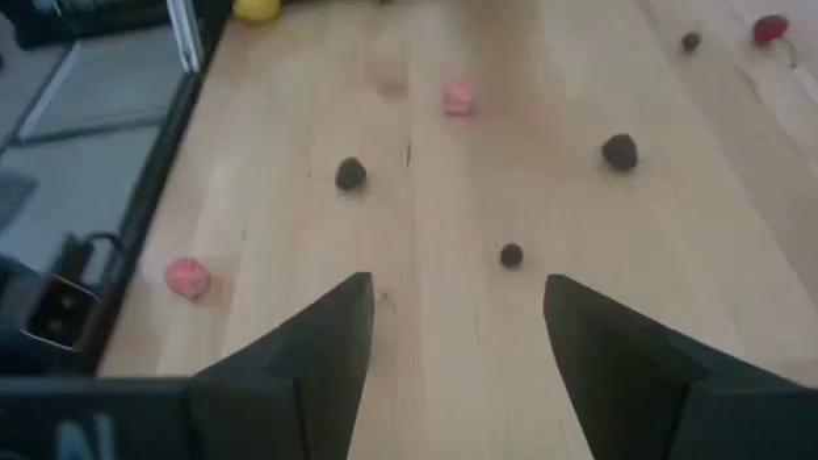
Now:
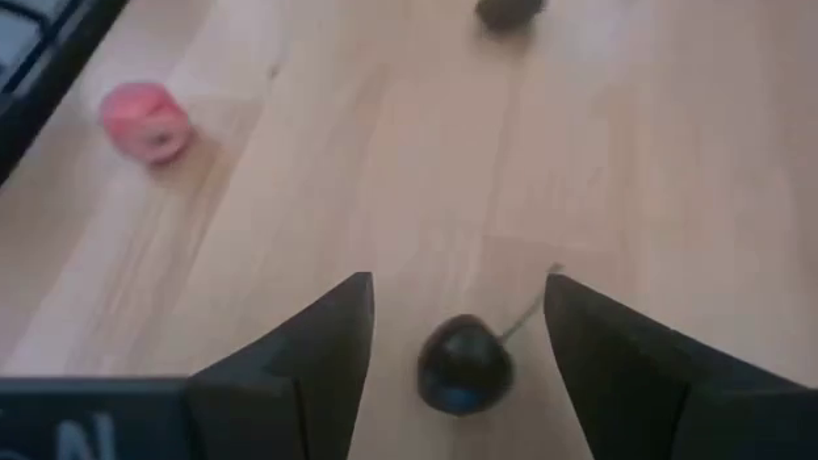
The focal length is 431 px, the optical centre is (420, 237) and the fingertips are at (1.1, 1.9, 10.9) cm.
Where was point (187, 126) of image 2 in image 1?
[206, 274]
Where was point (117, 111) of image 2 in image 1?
[174, 275]
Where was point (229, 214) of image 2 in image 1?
[236, 310]
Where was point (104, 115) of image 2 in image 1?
[167, 278]
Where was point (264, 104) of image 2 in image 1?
[242, 252]
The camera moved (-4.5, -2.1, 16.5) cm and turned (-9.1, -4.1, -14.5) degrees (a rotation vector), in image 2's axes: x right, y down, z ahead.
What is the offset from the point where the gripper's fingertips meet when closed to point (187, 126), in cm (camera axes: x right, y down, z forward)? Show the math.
Same point in image 1: (206, 274)
Lens distortion: small
With the camera's turn undone = (206, 274) rotated by (9.1, 4.1, 14.5) degrees = (247, 156)
Parallax in x = 247 - 187 = 60 px
Pixels from centre = 247 - 420 = -173 px
Depth = (focal length * move right - pixels from centre * move ahead) / parallax = (431 * (-4.5) - (-173) * 16.5) / 60 = (-1939.5 - (-2854.5)) / 60 = 915 / 60 = 15.2 cm
Right of the camera = (x - centre x) * depth / focal length = (187 - 420) * 15.2 / 431 = -8.2 cm
Down from the camera = (y - centre y) * depth / focal length = (126 - 237) * 15.2 / 431 = -3.9 cm
Offset = (right, down, depth) - fingertips = (-8.2, -3.9, 15.2) - (1.1, 1.9, 10.9) = (-9.3, -5.8, 4.3) cm
Between the fingers? no
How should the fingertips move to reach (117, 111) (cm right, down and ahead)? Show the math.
Same point in image 1: (174, 275)
Lens distortion: small
With the camera's turn undone = (174, 275) rotated by (9.1, 4.1, 14.5) degrees = (218, 150)
Parallax in x = 218 - 117 = 101 px
Pixels from centre = 218 - 420 = -202 px
Depth = (focal length * move right - pixels from centre * move ahead) / parallax = (431 * (-4.5) - (-202) * 16.5) / 101 = (-1939.5 - (-3333)) / 101 = 1393.5 / 101 = 13.8 cm
Right of the camera ~ -9.9 cm
Down from the camera ~ -4.1 cm
Offset = (right, down, depth) - fingertips = (-9.9, -4.1, 13.8) - (1.1, 1.9, 10.9) = (-11.0, -6.0, 2.9) cm
Between the fingers? no
